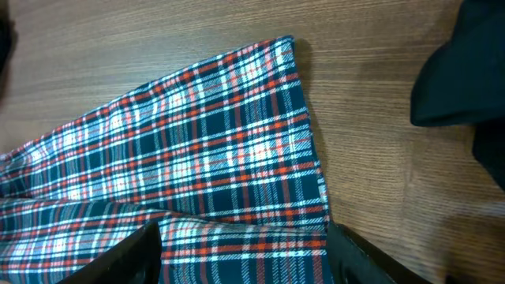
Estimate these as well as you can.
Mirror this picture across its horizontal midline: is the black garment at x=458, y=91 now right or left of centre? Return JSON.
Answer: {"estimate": "right"}
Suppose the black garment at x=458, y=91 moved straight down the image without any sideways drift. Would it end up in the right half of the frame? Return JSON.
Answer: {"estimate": "yes"}
